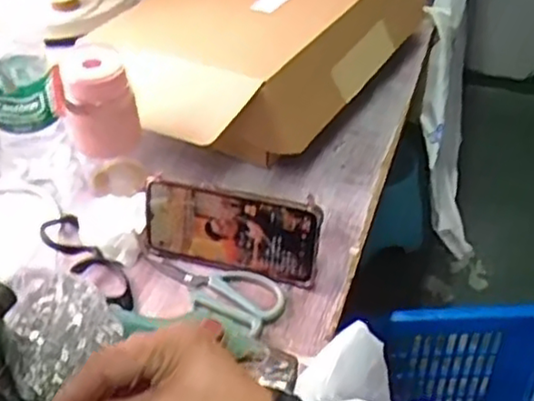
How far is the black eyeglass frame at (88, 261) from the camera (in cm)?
63.7
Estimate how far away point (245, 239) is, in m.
0.625
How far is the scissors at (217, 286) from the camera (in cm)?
63.0
